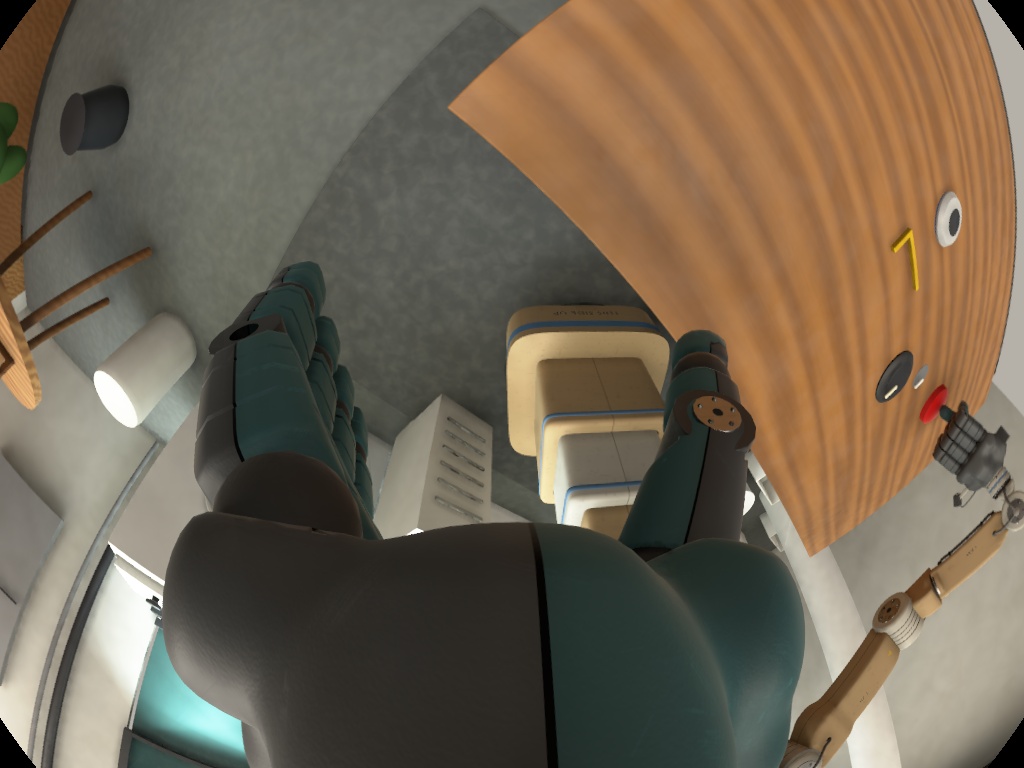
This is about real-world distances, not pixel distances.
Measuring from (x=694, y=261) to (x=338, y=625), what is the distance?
0.326 m

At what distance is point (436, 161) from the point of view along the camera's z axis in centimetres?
88.9

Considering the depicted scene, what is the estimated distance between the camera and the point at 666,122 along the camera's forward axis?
20.7 cm

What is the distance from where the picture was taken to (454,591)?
0.027 metres

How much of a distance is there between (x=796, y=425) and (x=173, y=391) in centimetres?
238.3

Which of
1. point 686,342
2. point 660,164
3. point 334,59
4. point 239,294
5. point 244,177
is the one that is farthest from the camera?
point 239,294

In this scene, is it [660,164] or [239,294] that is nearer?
[660,164]

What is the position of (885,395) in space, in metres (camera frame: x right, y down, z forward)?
(0.573, 0.018, 0.357)

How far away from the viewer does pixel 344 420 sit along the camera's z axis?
0.483 ft

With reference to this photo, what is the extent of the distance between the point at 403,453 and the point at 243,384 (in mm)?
1346

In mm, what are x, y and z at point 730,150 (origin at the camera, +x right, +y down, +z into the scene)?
(173, -185, 214)

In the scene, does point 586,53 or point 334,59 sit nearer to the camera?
point 586,53

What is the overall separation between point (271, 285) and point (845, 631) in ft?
7.762

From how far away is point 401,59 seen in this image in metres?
0.703

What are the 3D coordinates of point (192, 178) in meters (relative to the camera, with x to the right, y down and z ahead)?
(-1.132, -0.728, 0.806)

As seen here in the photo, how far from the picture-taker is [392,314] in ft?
3.862

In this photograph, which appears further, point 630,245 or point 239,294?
point 239,294

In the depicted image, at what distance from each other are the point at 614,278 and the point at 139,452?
2801mm

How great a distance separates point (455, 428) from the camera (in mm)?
1309

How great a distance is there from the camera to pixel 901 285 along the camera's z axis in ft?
0.874

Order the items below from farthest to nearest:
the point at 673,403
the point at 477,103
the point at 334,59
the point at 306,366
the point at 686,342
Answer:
1. the point at 334,59
2. the point at 477,103
3. the point at 686,342
4. the point at 673,403
5. the point at 306,366

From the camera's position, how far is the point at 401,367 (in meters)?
1.306

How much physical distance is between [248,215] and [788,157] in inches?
54.72
